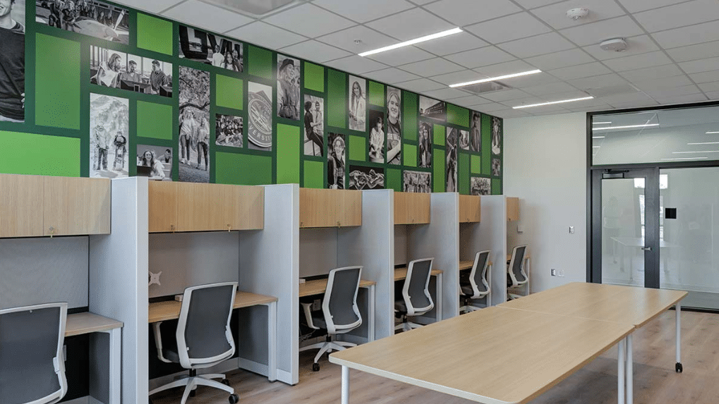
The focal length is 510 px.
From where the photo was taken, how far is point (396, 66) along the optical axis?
6.02 m

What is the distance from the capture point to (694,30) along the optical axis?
4687 millimetres

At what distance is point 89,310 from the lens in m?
4.00

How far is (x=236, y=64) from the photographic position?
5083 millimetres

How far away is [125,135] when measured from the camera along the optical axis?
425cm

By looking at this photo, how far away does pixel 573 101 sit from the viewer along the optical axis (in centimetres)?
783

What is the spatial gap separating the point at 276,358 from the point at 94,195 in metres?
2.07

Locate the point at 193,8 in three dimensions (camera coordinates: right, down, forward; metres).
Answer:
(-1.37, -1.61, 4.31)

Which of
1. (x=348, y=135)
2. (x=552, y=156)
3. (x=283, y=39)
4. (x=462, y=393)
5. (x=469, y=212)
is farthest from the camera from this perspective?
(x=552, y=156)

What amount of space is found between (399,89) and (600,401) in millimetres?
4586

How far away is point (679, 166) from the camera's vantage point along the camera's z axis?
25.8ft

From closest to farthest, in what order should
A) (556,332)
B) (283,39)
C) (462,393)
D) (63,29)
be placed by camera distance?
(462,393)
(556,332)
(63,29)
(283,39)

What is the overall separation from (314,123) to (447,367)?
12.7 feet

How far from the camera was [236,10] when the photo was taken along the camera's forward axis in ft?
14.1

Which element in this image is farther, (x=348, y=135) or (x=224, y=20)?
(x=348, y=135)

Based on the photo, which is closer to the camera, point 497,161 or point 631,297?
point 631,297

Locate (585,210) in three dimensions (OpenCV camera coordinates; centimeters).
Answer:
(383, 15, 865)

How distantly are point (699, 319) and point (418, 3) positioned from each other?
6.25 meters

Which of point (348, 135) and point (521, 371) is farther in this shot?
point (348, 135)

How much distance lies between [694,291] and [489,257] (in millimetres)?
3337

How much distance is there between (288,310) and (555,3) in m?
3.40

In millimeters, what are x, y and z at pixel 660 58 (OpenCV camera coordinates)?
(3268, -1554, 5551)

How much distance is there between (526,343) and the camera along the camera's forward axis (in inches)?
117
